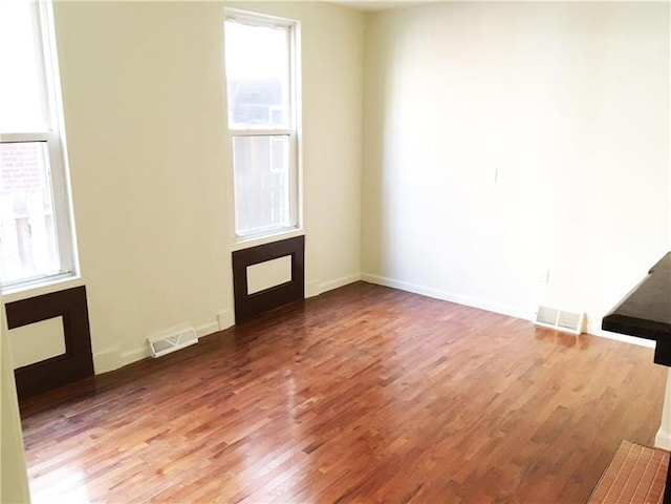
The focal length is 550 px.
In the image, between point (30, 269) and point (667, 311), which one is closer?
point (667, 311)

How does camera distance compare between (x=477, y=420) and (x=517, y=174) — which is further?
(x=517, y=174)

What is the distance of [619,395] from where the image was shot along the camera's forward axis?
3.20 m

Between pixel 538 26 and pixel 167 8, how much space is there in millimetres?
2606

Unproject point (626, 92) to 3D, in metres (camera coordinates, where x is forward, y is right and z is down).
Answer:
(3.73, 1.97, -1.07)

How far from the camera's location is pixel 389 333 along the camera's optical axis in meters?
4.12

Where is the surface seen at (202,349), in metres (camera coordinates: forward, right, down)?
(3.83, -0.92, 0.67)

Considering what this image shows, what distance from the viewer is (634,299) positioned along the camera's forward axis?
175 centimetres

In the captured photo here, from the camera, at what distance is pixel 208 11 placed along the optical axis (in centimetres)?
370

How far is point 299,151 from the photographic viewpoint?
4.60m

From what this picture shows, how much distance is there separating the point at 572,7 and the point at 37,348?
13.5 ft

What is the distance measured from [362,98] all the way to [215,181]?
1.86 meters

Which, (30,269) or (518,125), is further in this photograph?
(518,125)

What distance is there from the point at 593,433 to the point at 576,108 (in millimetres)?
2292

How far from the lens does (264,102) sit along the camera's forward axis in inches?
170

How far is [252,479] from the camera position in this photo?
2.43 metres

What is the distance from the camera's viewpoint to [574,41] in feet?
12.8

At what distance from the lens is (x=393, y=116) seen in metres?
4.97

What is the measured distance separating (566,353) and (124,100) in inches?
130

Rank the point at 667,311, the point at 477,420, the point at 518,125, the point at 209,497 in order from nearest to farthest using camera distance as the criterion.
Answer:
1. the point at 667,311
2. the point at 209,497
3. the point at 477,420
4. the point at 518,125

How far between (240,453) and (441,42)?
353 centimetres

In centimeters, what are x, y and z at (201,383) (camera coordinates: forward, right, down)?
(332, -80, 79)

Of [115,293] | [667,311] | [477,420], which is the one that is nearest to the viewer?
[667,311]
